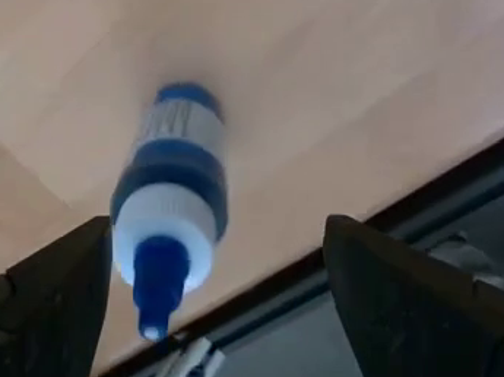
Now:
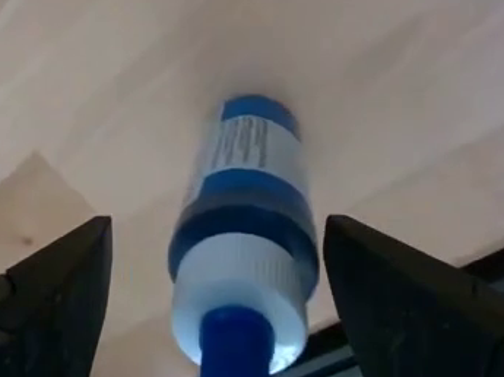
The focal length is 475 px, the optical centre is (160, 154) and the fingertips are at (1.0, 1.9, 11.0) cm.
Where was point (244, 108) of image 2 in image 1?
[175, 94]
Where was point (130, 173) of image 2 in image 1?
[81, 155]
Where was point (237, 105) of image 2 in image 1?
[169, 92]
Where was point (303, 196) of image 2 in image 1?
[221, 164]
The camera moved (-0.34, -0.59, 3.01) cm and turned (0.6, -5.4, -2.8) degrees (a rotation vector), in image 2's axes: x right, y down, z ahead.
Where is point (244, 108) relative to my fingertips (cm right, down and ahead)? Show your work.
Same point in image 1: (175, 94)
Lens distortion: small
With the camera's turn undone = (175, 94) rotated by (-0.6, 5.4, 2.8) degrees = (223, 101)
Parallax in x = 223 - 244 = -21 px
Pixels from centre = 223 - 160 = 63 px
Depth = (focal length * move right - pixels from centre * move ahead) / parallax = (475 * (-0.34) - 63 * 3.01) / (-21) = (-161.5 - 189.63) / (-21) = -351.13 / (-21) = 16.7 cm
Right of the camera = (x - centre x) * depth / focal length = (244 - 160) * 16.7 / 475 = 3.0 cm
Down from the camera = (y - centre y) * depth / focal length = (108 - 154) * 16.7 / 475 = -1.6 cm
From the fingertips = (right, down, depth) - fingertips = (3.0, -1.6, 16.7) - (1.0, 1.9, 11.0) = (2.0, -3.5, 5.7) cm
Between the fingers? no
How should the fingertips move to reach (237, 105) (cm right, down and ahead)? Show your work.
Same point in image 1: (169, 92)
Lens distortion: small
With the camera's turn undone = (169, 92) rotated by (-0.6, 5.4, 2.8) degrees = (217, 98)
Parallax in x = 217 - 237 = -20 px
Pixels from centre = 217 - 160 = 57 px
Depth = (focal length * move right - pixels from centre * move ahead) / parallax = (475 * (-0.34) - 57 * 3.01) / (-20) = (-161.5 - 171.57) / (-20) = -333.07 / (-20) = 16.7 cm
Right of the camera = (x - centre x) * depth / focal length = (237 - 160) * 16.7 / 475 = 2.7 cm
Down from the camera = (y - centre y) * depth / focal length = (105 - 154) * 16.7 / 475 = -1.7 cm
From the fingertips = (right, down, depth) - fingertips = (2.7, -1.7, 16.7) - (1.0, 1.9, 11.0) = (1.7, -3.6, 5.7) cm
Between the fingers? no
